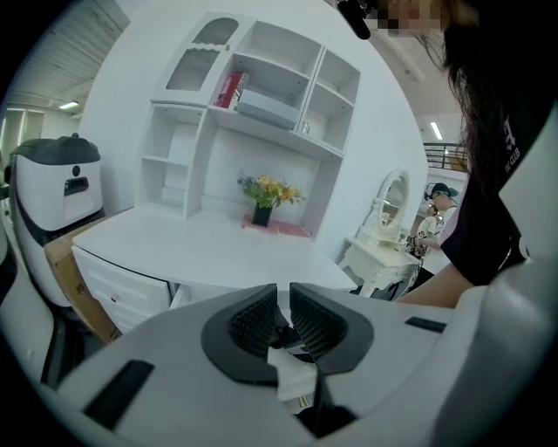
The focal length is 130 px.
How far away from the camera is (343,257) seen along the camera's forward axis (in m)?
1.255

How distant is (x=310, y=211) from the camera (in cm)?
85.0

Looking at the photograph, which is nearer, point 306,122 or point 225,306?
point 225,306

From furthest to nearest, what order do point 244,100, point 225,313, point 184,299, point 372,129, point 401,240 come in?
point 401,240
point 372,129
point 244,100
point 184,299
point 225,313

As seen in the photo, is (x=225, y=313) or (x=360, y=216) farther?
(x=360, y=216)

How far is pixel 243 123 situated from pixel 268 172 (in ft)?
1.038

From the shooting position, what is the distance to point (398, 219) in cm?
125.1

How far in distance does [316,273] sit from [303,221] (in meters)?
0.486

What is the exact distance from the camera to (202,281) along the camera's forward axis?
27.4 centimetres

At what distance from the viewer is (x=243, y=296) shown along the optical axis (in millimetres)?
83

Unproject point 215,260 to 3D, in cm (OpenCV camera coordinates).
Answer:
(-19.5, 11.7, 36.3)

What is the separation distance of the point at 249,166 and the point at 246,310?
794 millimetres

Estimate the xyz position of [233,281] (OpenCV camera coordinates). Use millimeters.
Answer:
(-123, 155, 312)

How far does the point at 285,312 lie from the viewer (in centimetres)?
39.5

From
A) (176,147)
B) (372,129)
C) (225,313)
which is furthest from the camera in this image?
(372,129)

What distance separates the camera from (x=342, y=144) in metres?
0.631

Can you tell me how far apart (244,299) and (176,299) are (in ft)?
1.013

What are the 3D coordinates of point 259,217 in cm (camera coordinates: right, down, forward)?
(-11.4, -2.1, 69.3)

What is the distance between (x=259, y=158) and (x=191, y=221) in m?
0.515

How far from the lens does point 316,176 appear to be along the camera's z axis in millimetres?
854

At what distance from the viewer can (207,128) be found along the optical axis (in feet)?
1.632

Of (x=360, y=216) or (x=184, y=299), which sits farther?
(x=360, y=216)

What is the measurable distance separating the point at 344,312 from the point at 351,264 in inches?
48.44
